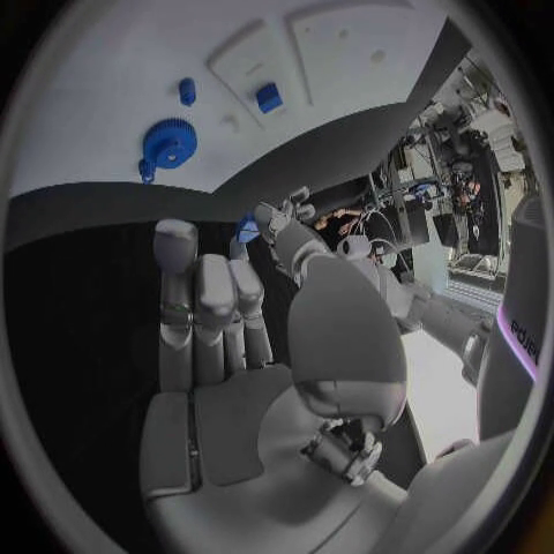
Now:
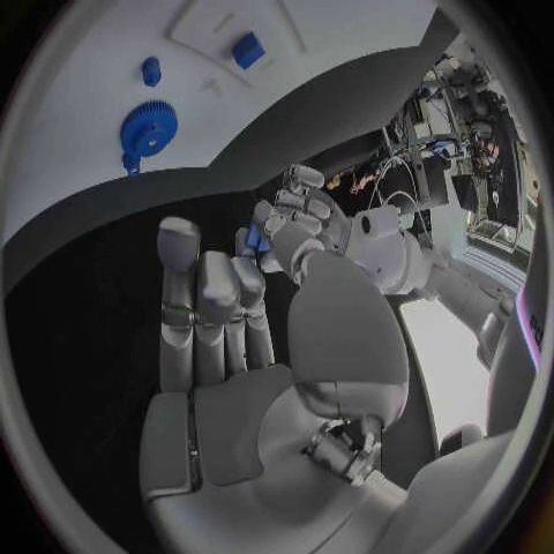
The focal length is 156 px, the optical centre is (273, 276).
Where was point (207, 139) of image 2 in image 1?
[217, 167]
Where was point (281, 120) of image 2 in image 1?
[282, 161]
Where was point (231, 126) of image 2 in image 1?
[240, 159]
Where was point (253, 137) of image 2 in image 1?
[256, 173]
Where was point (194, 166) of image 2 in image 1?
[201, 190]
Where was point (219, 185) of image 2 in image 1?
[217, 214]
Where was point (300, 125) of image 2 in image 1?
[298, 167]
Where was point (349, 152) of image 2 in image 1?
[337, 196]
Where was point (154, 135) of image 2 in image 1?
[174, 150]
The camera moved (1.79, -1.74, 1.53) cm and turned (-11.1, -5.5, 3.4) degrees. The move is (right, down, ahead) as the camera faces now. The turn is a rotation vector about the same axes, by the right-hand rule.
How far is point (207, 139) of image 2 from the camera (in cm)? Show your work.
Match in image 1: (217, 167)
Lens distortion: too large to triangulate
Depth ≈ 18.9 cm
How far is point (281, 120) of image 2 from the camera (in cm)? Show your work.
Match in image 1: (282, 161)
Lens distortion: too large to triangulate
Depth ≈ 23.2 cm
